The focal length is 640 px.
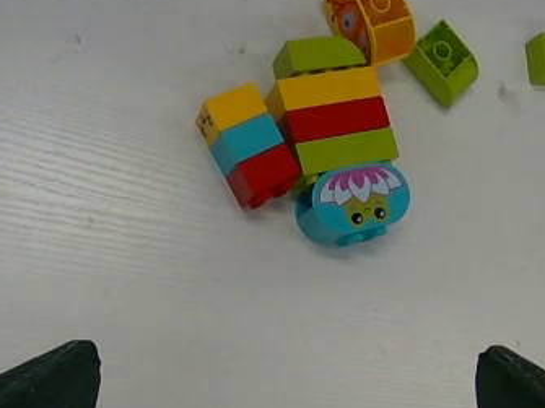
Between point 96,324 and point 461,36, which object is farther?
point 461,36

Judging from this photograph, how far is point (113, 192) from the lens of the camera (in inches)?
14.15

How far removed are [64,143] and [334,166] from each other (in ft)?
0.488

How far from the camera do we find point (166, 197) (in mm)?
367

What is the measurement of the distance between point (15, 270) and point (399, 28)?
0.258m

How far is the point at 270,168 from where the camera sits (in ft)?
1.160

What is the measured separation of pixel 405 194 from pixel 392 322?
8.0cm

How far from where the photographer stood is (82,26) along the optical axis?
379 millimetres

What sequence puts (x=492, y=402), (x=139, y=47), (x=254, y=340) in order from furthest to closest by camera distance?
1. (x=139, y=47)
2. (x=254, y=340)
3. (x=492, y=402)

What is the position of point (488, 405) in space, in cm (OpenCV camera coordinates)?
(4.7, 4.3, 13.1)

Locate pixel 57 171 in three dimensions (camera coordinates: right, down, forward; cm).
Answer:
(-11.6, -1.7, 35.4)

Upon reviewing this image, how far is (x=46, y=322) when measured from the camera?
13.07 inches

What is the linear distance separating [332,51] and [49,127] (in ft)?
0.542

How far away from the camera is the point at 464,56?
0.428m

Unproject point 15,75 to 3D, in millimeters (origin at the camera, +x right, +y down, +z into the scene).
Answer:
(-139, -68, 362)

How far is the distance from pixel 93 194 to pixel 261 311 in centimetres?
11.3

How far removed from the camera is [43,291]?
33.6 cm

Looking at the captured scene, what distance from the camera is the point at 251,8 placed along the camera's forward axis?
41.3cm

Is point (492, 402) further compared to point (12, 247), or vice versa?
point (12, 247)

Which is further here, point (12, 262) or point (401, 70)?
point (401, 70)

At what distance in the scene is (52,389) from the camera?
0.401 ft

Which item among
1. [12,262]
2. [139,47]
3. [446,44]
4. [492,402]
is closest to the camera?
[492,402]

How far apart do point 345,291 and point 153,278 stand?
0.115 meters
